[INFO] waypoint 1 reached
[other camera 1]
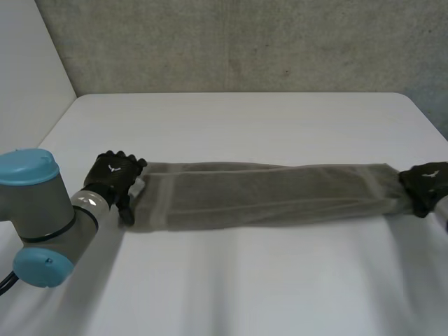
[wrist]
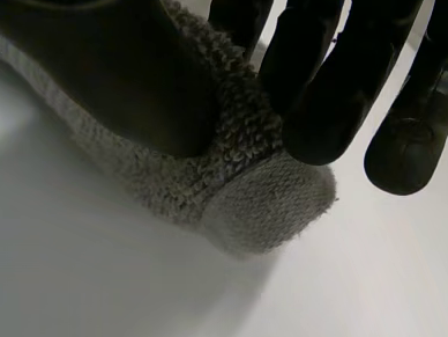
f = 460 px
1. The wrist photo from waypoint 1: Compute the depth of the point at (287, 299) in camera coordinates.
21.4 centimeters
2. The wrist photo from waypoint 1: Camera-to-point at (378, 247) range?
28.3 centimeters
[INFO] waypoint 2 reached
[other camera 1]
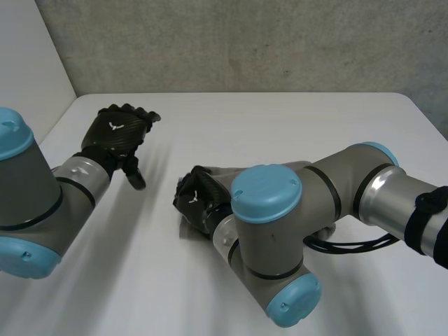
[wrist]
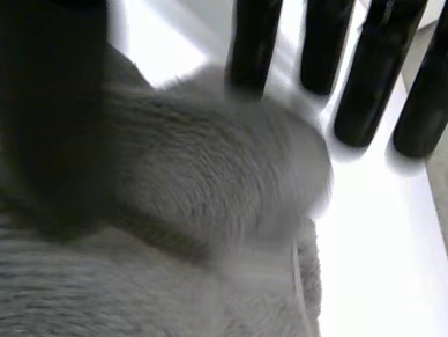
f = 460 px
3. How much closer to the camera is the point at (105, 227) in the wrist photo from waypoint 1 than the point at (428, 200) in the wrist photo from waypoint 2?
48.3 centimeters
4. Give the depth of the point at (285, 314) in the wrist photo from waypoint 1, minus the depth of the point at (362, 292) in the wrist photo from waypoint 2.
-16.1 centimeters
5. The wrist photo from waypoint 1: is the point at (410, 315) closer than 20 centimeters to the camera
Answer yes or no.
no
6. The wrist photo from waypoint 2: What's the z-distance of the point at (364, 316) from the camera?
35.7 centimeters
